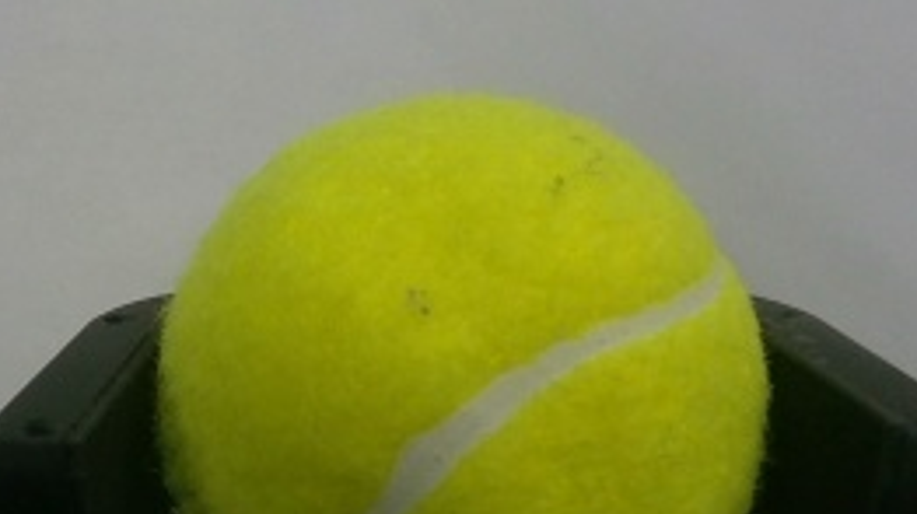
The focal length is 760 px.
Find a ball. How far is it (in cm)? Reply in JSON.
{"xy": [463, 400], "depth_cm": 6.4}
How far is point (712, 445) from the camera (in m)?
0.070
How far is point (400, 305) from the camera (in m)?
0.065
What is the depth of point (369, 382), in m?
0.065
